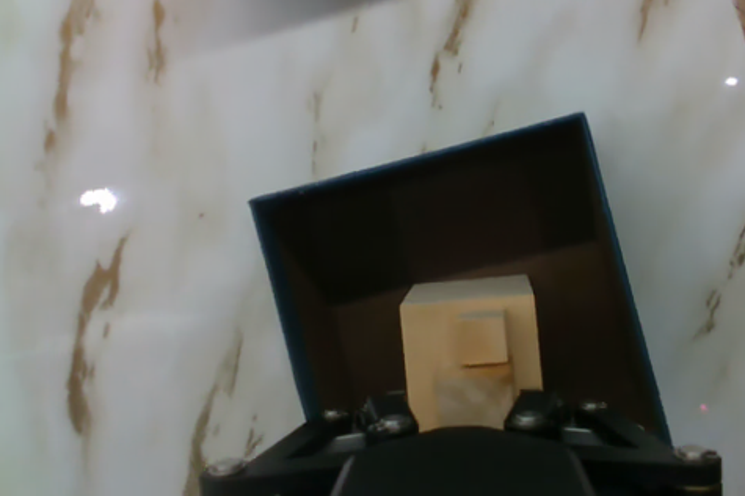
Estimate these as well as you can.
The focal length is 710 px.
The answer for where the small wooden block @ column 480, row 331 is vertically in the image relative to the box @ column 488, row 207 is down.
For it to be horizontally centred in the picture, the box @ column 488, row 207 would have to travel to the left.
